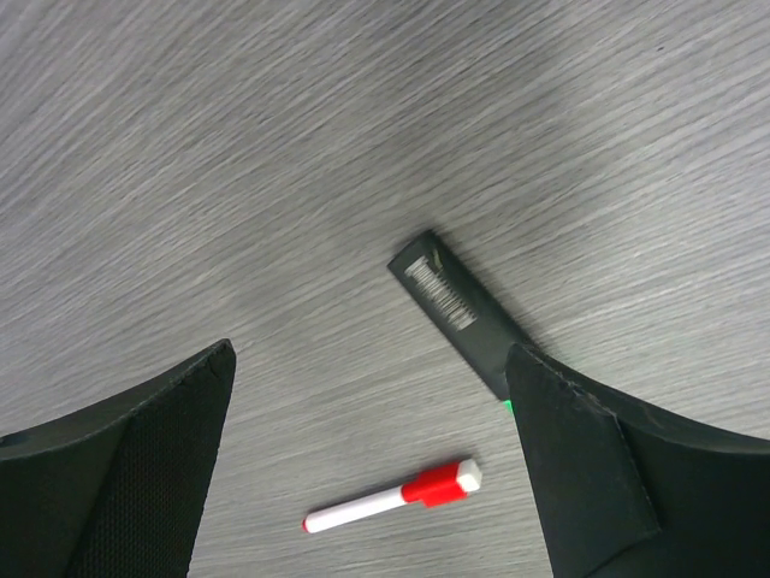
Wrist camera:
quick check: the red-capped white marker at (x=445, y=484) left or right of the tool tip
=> Right.
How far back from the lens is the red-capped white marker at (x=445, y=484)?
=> Around 21.9 cm.
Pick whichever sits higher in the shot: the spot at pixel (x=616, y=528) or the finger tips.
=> The finger tips.
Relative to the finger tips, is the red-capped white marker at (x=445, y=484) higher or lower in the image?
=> Lower.
